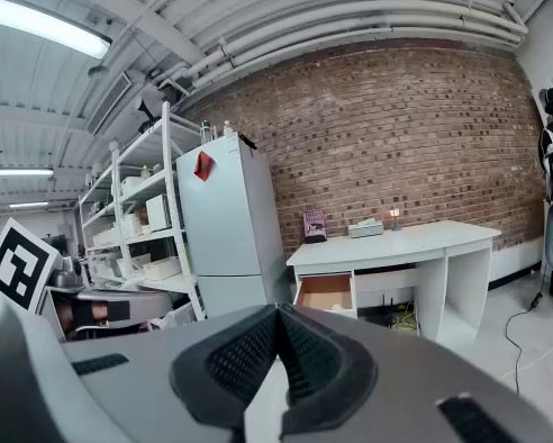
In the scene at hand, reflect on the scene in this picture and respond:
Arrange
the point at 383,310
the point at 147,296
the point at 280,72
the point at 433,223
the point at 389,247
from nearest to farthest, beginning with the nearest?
the point at 147,296, the point at 389,247, the point at 433,223, the point at 383,310, the point at 280,72

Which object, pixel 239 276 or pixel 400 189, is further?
pixel 400 189

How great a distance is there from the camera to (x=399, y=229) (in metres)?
1.120

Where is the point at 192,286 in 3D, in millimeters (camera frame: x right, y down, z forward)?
(-598, 463, 1099)

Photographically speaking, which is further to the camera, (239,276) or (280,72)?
(280,72)

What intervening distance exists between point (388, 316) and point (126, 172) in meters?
3.013

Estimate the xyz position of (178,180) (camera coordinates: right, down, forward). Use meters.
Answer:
(-0.743, -0.312, 1.162)

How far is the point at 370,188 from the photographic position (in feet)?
4.141

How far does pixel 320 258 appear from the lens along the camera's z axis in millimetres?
904

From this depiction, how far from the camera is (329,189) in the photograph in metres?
1.367

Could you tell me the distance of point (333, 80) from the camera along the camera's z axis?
1255 millimetres

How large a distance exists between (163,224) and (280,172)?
106.9 centimetres

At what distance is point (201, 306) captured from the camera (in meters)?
1.135

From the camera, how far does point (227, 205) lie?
0.970 metres

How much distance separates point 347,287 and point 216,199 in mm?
929

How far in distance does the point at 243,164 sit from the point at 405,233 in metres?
1.157

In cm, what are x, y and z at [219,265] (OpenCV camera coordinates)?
(-36.1, 28.3, 103.1)

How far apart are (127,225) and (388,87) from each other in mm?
2738

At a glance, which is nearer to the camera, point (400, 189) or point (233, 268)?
point (233, 268)

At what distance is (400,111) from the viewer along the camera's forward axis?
3.633ft

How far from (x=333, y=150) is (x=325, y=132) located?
0.177 metres

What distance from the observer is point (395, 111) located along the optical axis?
112.4 cm

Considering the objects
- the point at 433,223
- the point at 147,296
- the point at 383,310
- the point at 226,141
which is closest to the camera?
the point at 147,296
